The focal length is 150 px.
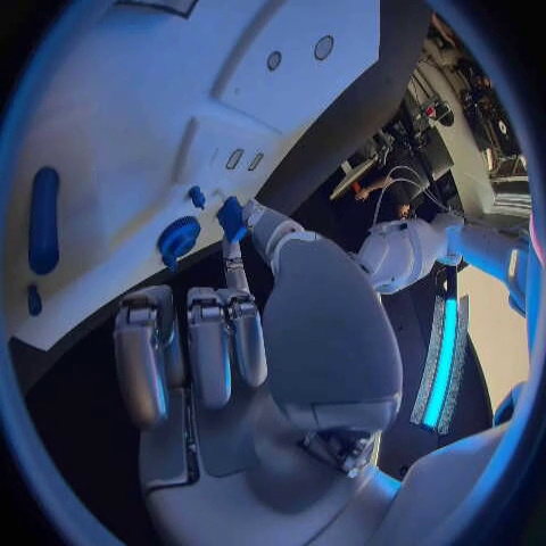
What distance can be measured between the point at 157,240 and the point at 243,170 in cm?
12.7

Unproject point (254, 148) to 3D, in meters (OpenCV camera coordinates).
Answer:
(-0.015, -0.107, 0.145)

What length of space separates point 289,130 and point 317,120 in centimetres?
5.7

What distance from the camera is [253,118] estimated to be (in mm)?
110

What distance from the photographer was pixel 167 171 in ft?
0.322

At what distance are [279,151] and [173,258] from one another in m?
0.190

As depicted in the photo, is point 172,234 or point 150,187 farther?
point 172,234

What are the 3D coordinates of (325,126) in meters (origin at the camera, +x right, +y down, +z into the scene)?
(0.095, -0.193, 0.199)

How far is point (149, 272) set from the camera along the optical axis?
0.198 meters

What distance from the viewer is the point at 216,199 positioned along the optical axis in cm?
19.1

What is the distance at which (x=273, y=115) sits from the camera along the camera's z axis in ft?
0.391

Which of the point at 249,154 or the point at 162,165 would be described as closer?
the point at 162,165

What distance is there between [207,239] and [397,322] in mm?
2442

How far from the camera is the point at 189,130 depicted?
0.082 meters

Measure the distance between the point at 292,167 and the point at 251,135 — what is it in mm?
169

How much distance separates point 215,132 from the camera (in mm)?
97

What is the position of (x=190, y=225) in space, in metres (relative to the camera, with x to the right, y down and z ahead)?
(-0.096, -0.047, 0.173)

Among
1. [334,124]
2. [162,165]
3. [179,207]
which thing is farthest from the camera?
[334,124]

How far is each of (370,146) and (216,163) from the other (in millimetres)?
1693

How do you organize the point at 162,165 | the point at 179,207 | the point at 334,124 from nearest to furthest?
the point at 162,165 < the point at 179,207 < the point at 334,124

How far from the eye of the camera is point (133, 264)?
0.494ft

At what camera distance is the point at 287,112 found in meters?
0.125

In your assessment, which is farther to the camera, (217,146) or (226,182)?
(226,182)
